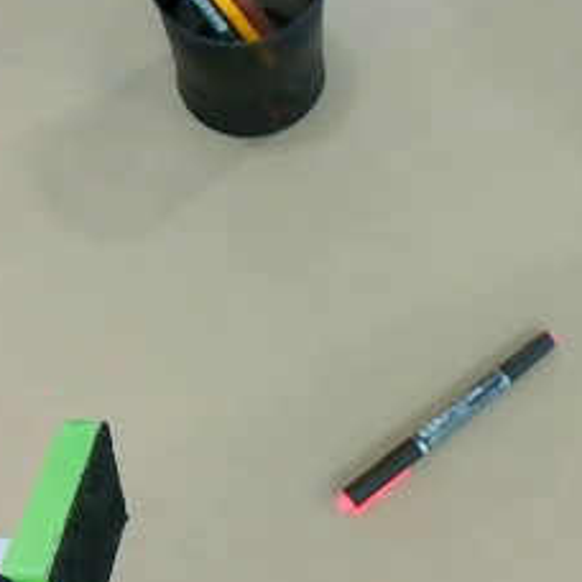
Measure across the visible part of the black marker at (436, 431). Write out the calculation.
Real span ≈ 13.2 cm
Endpoints: (341, 507), (553, 339)
Apparent span = √((553 − 341)² + (507 − 339)²) = 270 px
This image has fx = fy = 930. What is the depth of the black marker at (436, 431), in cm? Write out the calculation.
Distance = focal length × real span ÷ apparent span = 930 × 13.2 ÷ 270 = 45.5 cm
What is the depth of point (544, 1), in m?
0.532
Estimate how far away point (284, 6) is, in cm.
48.4
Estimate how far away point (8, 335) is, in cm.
44.6
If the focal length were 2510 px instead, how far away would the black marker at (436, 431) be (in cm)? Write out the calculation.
Distance = focal length × real span ÷ apparent span = 2510 × 13.2 ÷ 270 = 122.7 cm
